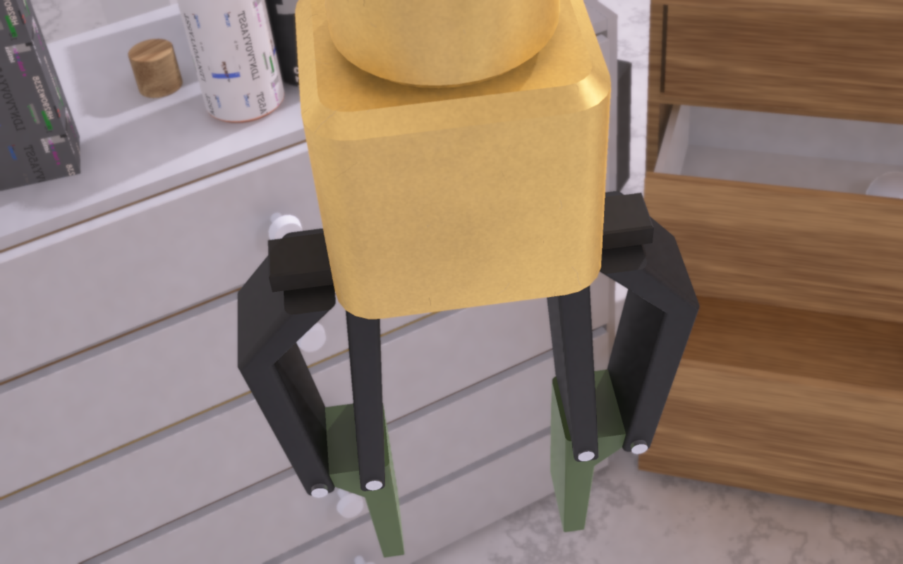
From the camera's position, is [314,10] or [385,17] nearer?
[385,17]

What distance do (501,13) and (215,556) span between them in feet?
3.426

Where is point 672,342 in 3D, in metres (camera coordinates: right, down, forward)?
(0.056, 0.015, 0.291)

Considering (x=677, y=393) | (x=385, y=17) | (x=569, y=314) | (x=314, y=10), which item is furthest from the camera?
(x=677, y=393)

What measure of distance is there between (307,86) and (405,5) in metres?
0.031

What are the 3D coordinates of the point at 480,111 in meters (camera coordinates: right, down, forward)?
(0.005, -0.032, 0.215)

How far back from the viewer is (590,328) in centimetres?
28.2

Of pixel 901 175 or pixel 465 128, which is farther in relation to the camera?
pixel 901 175

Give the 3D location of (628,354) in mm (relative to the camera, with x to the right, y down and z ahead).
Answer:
(48, 20, 315)

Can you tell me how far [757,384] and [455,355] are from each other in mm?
295

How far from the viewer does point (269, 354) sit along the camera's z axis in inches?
10.84

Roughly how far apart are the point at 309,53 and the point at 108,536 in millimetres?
942

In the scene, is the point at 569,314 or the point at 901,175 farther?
the point at 901,175

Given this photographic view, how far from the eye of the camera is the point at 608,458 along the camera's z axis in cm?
143.0

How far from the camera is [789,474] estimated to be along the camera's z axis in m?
1.179

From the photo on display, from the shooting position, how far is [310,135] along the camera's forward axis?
0.717ft

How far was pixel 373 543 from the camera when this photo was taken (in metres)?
1.280

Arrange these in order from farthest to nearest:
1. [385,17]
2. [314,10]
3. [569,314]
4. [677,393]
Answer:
[677,393], [569,314], [314,10], [385,17]

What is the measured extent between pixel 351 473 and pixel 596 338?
961 mm

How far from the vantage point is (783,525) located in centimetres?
134.5

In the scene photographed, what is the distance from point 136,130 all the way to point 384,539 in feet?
2.253

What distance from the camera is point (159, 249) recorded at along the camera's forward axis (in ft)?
3.033

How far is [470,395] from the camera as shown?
3.986 ft
